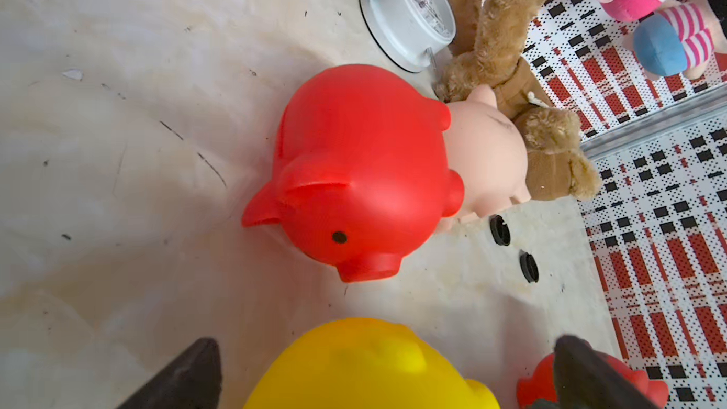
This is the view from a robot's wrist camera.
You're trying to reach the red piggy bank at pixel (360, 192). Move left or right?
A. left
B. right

A

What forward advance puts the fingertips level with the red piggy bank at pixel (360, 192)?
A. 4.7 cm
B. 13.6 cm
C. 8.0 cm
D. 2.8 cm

C

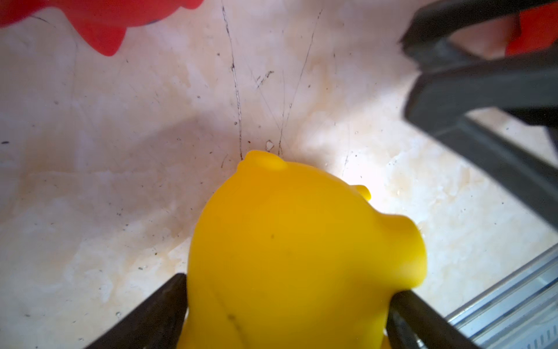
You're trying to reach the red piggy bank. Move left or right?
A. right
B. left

B

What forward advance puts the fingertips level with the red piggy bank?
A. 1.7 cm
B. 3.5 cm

B

